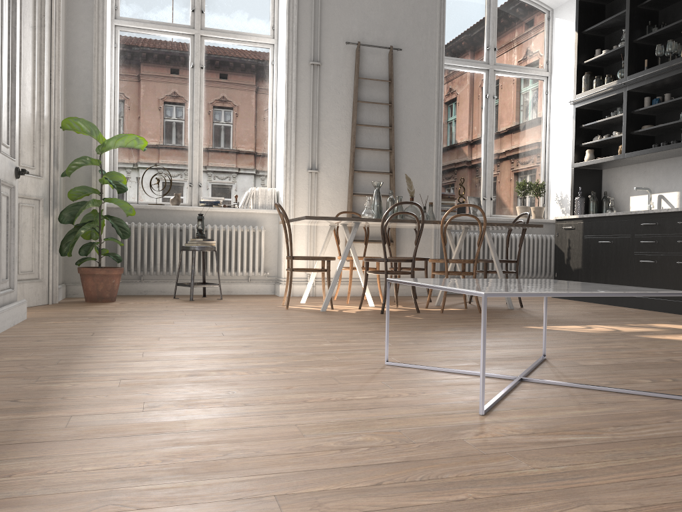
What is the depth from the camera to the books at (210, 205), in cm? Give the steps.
Edges: (199, 205), (222, 206)
Physical span parallel to the image plane ≈ 25.7 cm
Span in pixels = sqrt((222 - 199)^2 + (206 - 205)^2) = 23 px
Focal length ≈ 590 px
Distance = focal length * physical span / span in pixels = 590 * 25.7 / 23 = 659.3 cm
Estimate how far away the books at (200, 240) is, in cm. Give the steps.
Edges: (188, 240), (214, 240)
Physical span parallel to the image plane ≈ 26.5 cm
Span in pixels = 214 - 188 = 26 px
Distance = focal length * physical span / span in pixels = 590 * 26.5 / 26 = 601.3 cm
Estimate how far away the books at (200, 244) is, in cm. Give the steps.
Edges: (184, 244), (216, 244)
Physical span parallel to the image plane ≈ 32.1 cm
Span in pixels = 216 - 184 = 32 px
Distance = focal length * physical span / span in pixels = 590 * 32.1 / 32 = 591.8 cm
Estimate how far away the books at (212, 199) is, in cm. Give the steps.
Edges: (200, 198), (225, 198)
Physical span parallel to the image plane ≈ 27.2 cm
Span in pixels = 225 - 200 = 25 px
Distance = focal length * physical span / span in pixels = 590 * 27.2 / 25 = 641.9 cm
